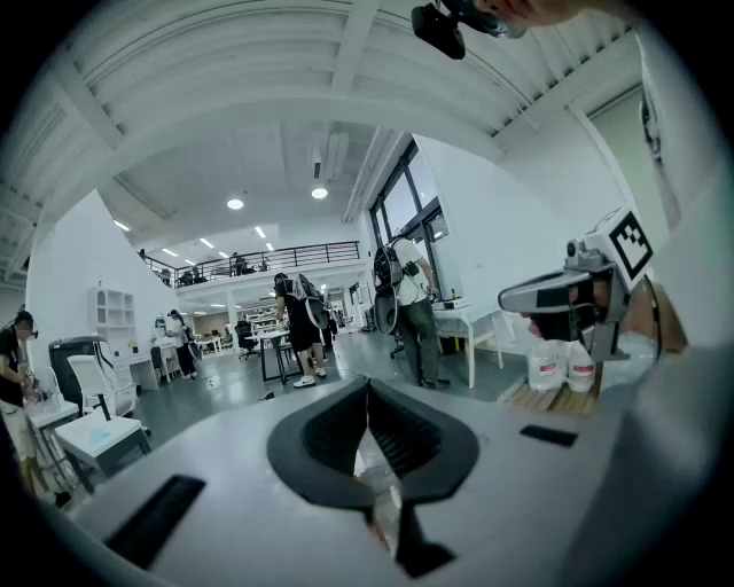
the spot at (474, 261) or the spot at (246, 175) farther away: The spot at (246, 175)
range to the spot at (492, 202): 1.93 meters
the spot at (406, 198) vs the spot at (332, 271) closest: The spot at (406, 198)
